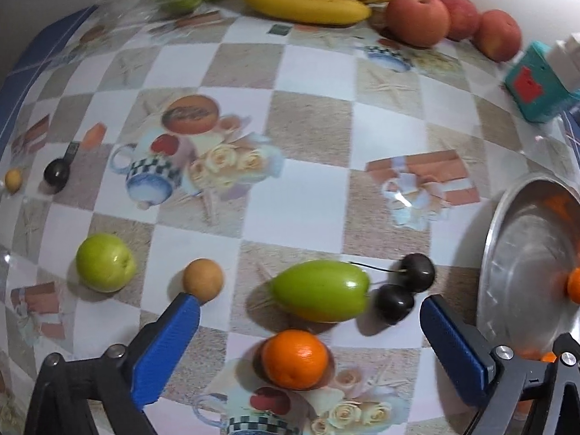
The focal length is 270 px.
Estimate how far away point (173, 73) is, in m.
0.201
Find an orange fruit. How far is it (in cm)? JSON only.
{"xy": [294, 358], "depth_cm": 12.5}
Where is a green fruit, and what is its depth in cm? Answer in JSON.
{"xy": [318, 290], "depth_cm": 13.6}
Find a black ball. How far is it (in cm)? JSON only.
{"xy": [393, 301], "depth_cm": 14.7}
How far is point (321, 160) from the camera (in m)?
0.188
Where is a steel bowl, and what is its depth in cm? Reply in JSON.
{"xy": [518, 313], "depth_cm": 17.0}
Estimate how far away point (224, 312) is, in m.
0.157
